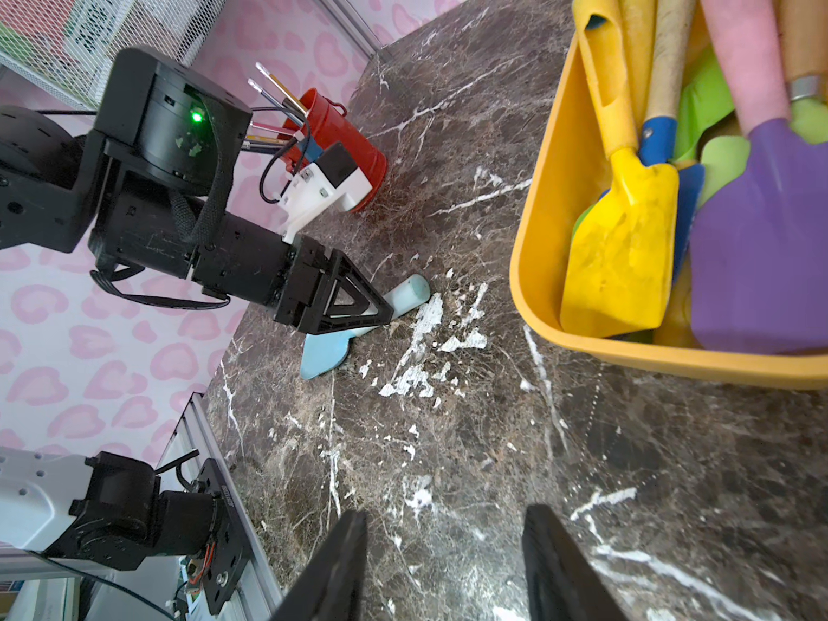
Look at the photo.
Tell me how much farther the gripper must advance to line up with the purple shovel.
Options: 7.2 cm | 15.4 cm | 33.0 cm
7.2 cm
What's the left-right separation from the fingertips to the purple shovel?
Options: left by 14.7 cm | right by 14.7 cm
right by 14.7 cm
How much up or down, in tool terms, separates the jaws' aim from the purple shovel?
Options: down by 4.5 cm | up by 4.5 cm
up by 4.5 cm
